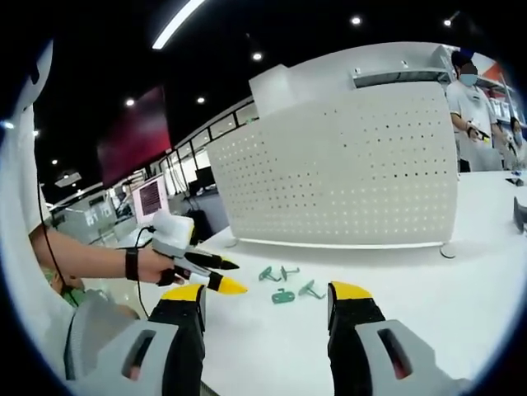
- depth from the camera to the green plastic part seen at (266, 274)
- 394mm
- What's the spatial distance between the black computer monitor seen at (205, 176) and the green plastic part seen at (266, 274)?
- 2862mm
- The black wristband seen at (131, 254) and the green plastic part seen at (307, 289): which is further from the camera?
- the green plastic part
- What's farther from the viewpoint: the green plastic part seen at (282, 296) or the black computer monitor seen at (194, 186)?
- the black computer monitor
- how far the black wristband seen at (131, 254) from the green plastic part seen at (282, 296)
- 289mm
